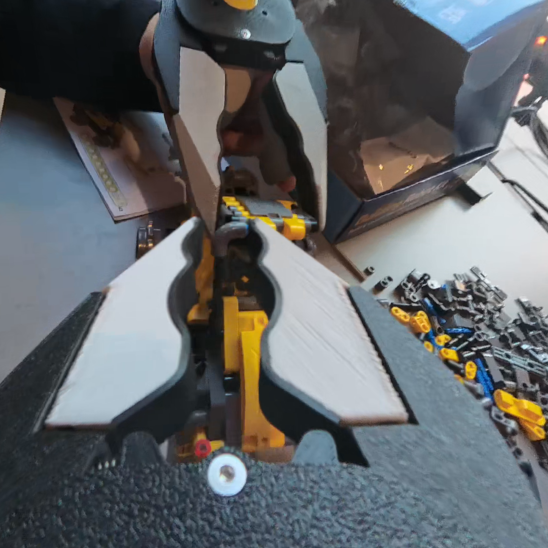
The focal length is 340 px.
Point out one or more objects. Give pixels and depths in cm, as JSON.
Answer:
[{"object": "model", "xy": [244, 329], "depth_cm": 17.1}, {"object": "open booklet", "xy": [126, 158], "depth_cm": 28.5}]

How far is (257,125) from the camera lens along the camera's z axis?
0.769 feet

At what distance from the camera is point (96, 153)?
10.84 inches

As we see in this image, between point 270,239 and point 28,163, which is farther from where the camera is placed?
point 28,163

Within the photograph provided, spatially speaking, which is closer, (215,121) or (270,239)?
(270,239)

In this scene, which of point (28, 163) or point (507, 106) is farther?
point (507, 106)

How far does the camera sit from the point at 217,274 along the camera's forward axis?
0.547 feet

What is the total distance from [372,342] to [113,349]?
60 mm

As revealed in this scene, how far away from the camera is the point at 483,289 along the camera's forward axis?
335 mm

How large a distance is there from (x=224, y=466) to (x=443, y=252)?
36.3cm

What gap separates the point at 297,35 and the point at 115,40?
145mm

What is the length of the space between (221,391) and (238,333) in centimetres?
2.9

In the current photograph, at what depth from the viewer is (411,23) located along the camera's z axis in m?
0.24

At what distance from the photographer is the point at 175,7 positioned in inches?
6.90

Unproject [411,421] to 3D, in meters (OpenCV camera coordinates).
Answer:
(0.024, 0.027, 0.069)

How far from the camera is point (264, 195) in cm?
31.9

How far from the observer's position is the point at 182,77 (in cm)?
16.8

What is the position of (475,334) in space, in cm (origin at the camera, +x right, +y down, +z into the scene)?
(16.0, 4.8, 30.8)
